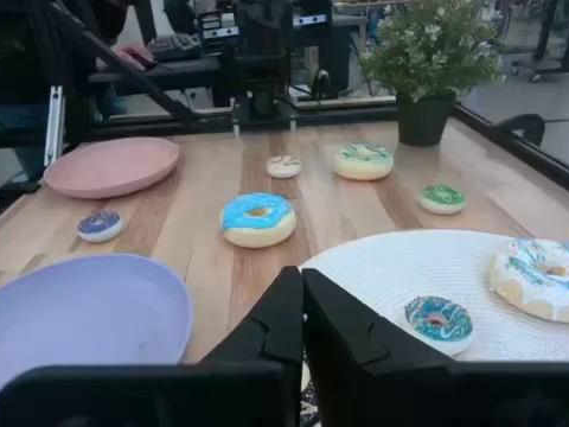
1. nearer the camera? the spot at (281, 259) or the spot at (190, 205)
The spot at (281, 259).
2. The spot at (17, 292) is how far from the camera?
0.331 m.
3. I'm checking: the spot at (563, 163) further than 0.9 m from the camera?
No.
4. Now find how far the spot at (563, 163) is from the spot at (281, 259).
0.392 m.
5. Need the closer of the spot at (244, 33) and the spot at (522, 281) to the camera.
The spot at (522, 281).
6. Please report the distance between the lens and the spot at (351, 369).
0.064 m.
